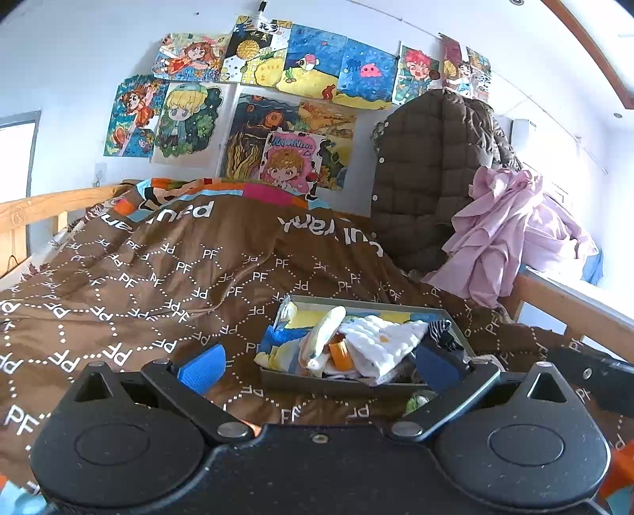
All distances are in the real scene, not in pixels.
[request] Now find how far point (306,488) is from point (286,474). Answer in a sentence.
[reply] The distance of point (286,474) from point (306,488) is about 0.5 cm.
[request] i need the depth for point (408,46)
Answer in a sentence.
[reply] The z-distance from the camera to point (408,46) is 112.5 cm.
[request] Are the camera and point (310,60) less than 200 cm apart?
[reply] yep
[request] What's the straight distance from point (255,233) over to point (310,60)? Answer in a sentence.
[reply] The distance of point (255,233) from point (310,60) is about 90.5 cm.
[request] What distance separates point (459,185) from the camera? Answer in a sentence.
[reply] Point (459,185) sits 77.9 cm from the camera.
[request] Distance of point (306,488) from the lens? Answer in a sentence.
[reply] Point (306,488) has a depth from the camera of 4.4 cm.
